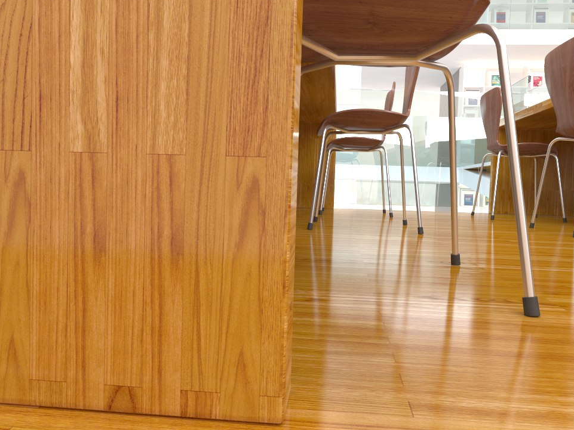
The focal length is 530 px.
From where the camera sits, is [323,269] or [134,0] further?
[323,269]

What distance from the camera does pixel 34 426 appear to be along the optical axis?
0.31 meters

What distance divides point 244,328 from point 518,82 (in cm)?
571

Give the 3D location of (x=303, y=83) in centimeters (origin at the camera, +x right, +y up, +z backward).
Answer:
(7, 53, -214)

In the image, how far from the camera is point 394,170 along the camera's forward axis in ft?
11.6

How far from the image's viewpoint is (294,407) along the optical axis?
35 centimetres

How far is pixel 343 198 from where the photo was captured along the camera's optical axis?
3560 millimetres

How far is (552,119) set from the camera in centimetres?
295

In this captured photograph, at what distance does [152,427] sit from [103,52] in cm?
22

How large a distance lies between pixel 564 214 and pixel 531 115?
0.55 meters

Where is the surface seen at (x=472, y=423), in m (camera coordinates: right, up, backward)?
(0.12, -0.13, -0.33)

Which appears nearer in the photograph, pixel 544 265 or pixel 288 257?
pixel 288 257

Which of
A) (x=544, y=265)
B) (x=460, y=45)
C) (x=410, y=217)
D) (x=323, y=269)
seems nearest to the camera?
(x=323, y=269)

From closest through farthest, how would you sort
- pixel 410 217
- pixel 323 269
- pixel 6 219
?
1. pixel 6 219
2. pixel 323 269
3. pixel 410 217

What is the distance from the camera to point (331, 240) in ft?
4.72

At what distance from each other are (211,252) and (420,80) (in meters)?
11.0

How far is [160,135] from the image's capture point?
316 mm

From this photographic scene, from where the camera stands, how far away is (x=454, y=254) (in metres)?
1.02

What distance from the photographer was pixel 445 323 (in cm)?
58

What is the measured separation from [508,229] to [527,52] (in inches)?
290

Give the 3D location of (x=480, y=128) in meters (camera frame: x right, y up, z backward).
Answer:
(1.29, 0.58, -3.52)

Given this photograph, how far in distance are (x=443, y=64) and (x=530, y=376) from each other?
0.63 metres

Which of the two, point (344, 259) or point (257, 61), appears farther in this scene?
point (344, 259)
